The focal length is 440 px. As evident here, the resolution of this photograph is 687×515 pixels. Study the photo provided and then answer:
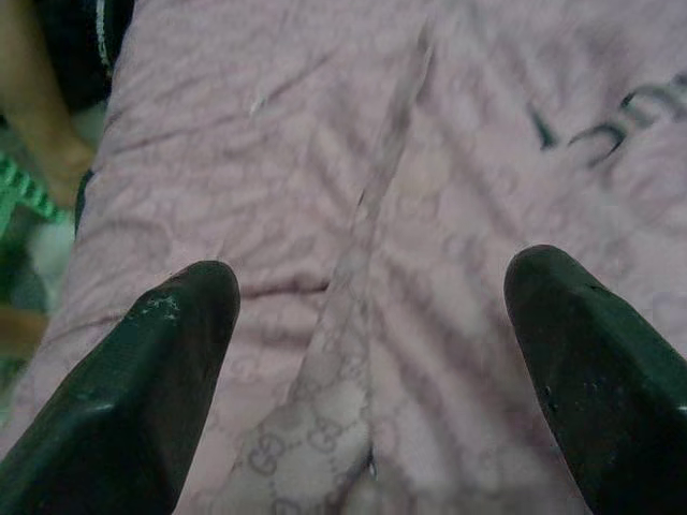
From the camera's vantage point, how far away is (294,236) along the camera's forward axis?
0.225 meters

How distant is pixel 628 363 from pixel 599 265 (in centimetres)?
8.9

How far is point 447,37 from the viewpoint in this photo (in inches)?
8.55

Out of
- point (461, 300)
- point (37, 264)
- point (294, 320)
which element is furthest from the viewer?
point (37, 264)

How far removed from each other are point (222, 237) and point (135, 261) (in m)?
0.052

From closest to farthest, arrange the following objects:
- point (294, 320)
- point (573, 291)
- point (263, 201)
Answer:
point (573, 291)
point (294, 320)
point (263, 201)

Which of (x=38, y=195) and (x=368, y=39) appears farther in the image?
(x=38, y=195)

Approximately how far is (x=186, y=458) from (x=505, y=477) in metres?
0.087

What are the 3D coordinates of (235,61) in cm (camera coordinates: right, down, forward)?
(-8.1, -14.3, 31.9)

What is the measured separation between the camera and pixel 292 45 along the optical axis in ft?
1.032

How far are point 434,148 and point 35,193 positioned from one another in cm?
93.4

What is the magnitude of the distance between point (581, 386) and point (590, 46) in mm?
216

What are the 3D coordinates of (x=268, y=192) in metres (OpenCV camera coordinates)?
(-0.044, -0.036, 0.244)

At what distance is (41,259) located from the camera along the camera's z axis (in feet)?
2.699

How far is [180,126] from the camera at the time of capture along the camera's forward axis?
0.293 meters

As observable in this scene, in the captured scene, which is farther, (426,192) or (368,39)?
(368,39)

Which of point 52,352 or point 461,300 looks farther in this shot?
point 52,352

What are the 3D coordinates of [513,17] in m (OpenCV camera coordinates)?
(0.111, -0.159, 0.290)

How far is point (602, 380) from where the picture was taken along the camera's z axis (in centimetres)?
6.6

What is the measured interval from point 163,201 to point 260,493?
0.623 ft

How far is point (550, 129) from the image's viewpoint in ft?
0.604

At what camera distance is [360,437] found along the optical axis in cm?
12.6

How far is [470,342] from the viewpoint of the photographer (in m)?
0.134
